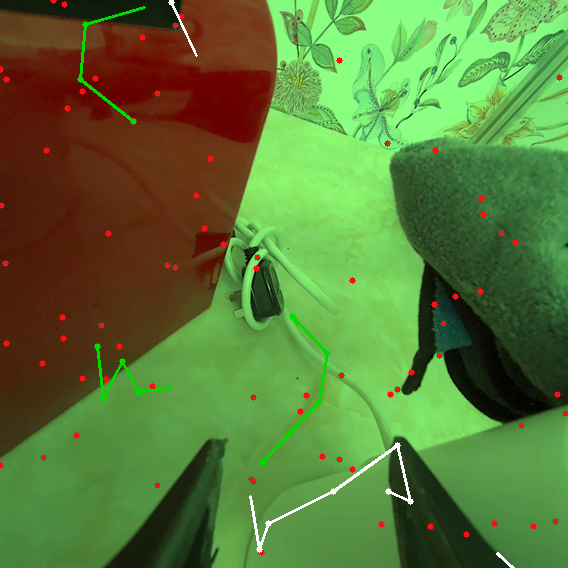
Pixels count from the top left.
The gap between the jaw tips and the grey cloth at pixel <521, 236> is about 0.087 m.
